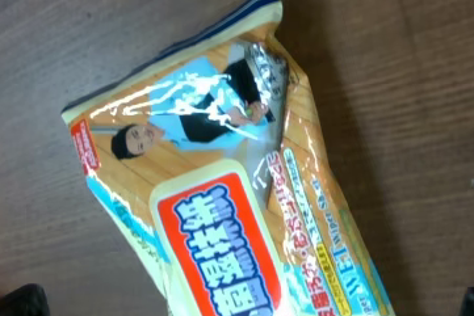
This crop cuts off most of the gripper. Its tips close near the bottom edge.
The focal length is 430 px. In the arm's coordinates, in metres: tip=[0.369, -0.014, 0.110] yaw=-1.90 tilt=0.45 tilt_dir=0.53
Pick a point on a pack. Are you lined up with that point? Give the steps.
Pack: pixel (246, 218)
Going straight down, the gripper lands at: (332, 202)
Error right in the picture ≈ -0.038 m
Error up in the picture ≈ -0.011 m
Picture right, in the arm's axes = (cos(yaw), sin(yaw)) = (cos(-1.90), sin(-1.90)) = (-0.323, -0.946)
Picture up, in the arm's axes = (-sin(yaw), cos(yaw)) = (0.946, -0.323)
Move = error right × picture right + error up × picture up = -0.038 × (-0.323, -0.946) + (-0.011) × (0.946, -0.323) = (0.002, 0.040) m
Target = tip + move = (0.369, -0.014) + (0.002, 0.040) = (0.371, 0.026) m
Length of the move = √(0.002² + 0.040²) = 0.040 m
Lined up (within 0.02 m)? 0.040 ≥ 0.02, so no
